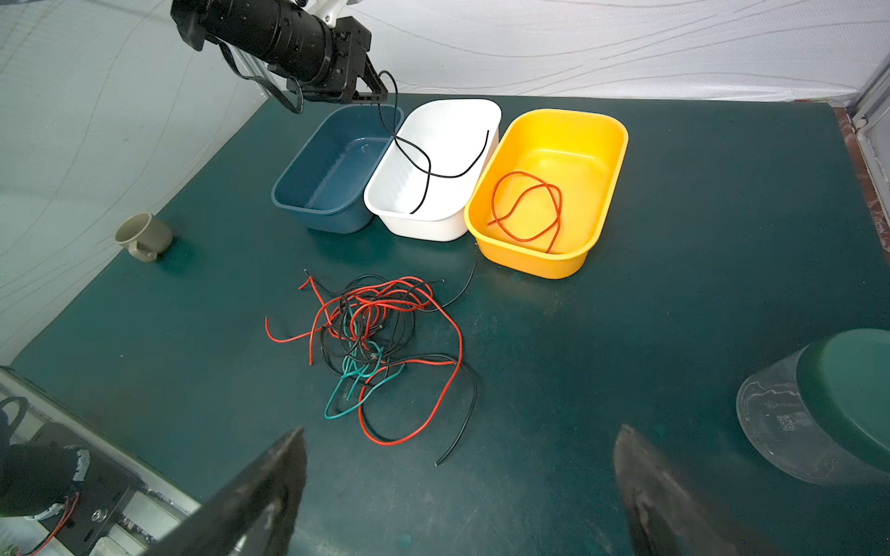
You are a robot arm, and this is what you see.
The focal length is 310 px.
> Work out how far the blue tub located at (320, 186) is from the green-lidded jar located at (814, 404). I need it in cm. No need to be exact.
Best guess: 65 centimeters.
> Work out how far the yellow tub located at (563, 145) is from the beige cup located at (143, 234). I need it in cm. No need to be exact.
Best guess: 71 centimeters.
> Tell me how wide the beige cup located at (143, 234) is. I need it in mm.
Just about 81 millimeters.
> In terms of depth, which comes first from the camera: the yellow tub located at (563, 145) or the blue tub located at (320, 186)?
Closer: the yellow tub
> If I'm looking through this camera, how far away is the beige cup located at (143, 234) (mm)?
It's roughly 527 millimeters from the lens.
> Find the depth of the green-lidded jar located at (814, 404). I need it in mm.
204 millimeters from the camera.
